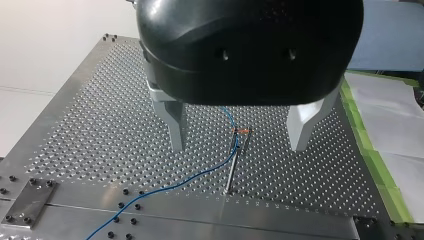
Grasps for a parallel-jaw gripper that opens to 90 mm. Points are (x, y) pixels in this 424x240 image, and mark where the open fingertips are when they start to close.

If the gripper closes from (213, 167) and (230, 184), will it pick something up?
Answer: No

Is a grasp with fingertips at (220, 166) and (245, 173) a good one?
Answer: Yes

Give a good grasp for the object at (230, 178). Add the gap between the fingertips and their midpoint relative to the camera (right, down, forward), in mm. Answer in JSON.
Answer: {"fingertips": [[225, 169], [239, 173]], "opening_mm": 29, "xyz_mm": [33, 83, 600]}

